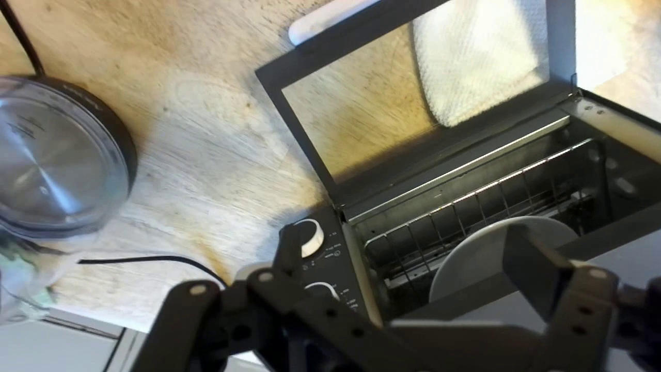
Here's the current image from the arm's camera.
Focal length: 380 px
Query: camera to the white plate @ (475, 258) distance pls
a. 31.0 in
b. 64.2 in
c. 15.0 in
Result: c
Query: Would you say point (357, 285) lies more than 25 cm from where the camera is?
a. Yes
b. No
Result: a
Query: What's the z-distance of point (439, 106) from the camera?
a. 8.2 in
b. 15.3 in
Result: b
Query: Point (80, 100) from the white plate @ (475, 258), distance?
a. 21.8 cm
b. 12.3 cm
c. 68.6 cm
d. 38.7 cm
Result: d
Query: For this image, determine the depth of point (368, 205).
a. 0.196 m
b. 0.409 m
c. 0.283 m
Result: b
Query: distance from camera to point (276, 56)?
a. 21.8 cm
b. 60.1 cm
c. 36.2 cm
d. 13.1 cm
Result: c
